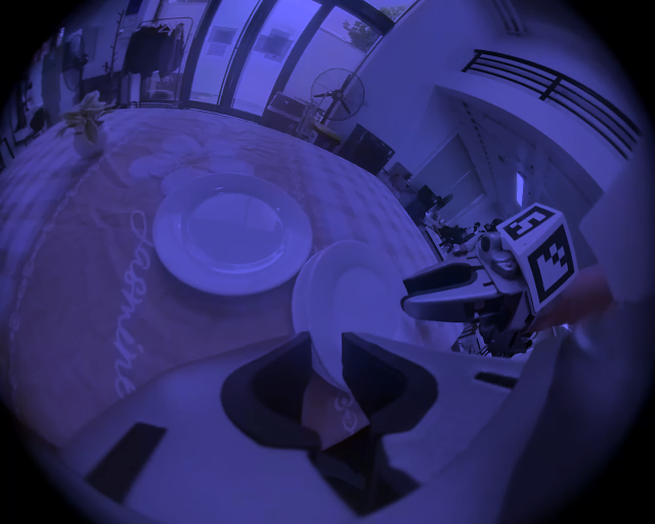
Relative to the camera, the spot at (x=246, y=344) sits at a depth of 9.2cm.
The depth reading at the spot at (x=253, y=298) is 11.2cm.
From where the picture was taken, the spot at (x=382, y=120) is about 201.5cm away.
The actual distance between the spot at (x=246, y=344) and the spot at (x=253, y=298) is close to 3.5cm.
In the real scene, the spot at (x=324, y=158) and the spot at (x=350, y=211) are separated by 22.0cm, point to point.
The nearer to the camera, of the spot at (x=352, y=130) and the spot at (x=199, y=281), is the spot at (x=199, y=281).
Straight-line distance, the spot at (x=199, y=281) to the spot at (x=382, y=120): 324.9cm.
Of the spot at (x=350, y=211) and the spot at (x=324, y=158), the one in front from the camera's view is the spot at (x=350, y=211).
